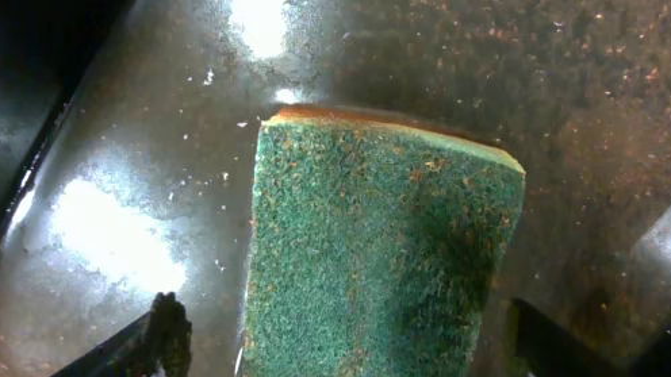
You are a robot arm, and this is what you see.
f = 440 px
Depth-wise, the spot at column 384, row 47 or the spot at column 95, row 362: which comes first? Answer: The spot at column 95, row 362
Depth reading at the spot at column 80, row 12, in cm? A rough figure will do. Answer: Around 10 cm
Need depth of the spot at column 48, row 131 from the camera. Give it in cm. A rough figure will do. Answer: Around 12 cm
